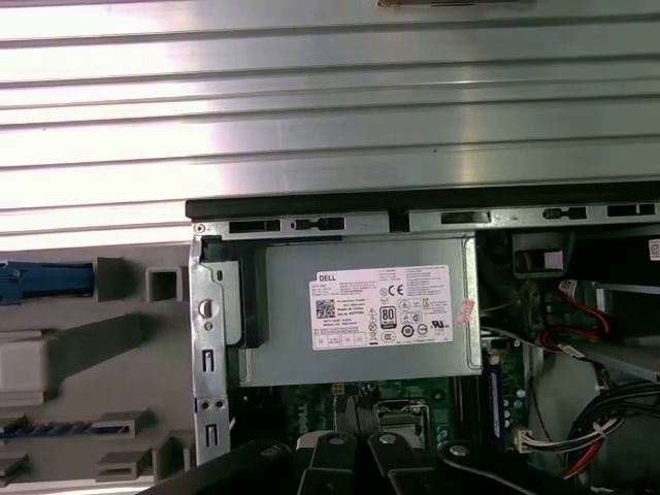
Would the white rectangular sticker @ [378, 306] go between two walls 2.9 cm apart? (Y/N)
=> N
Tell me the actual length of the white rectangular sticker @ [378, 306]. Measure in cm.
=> 7.6 cm
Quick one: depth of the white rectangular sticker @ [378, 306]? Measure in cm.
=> 22.3 cm
